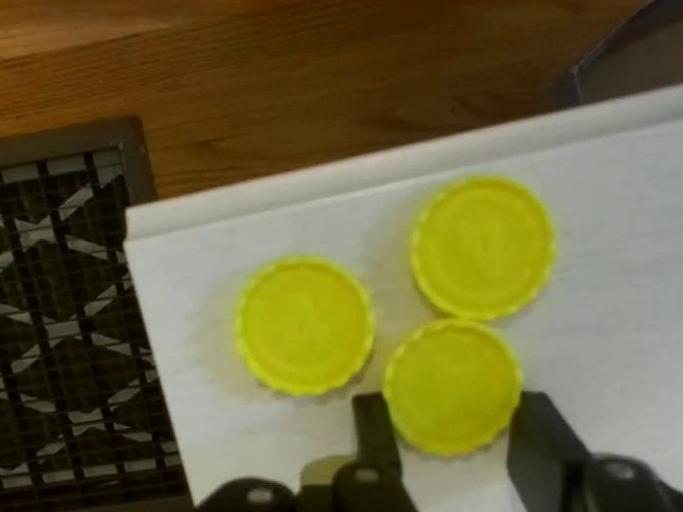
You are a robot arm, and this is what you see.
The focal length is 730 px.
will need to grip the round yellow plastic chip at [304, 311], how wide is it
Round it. 3 cm
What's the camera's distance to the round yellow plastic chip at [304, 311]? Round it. 17 cm
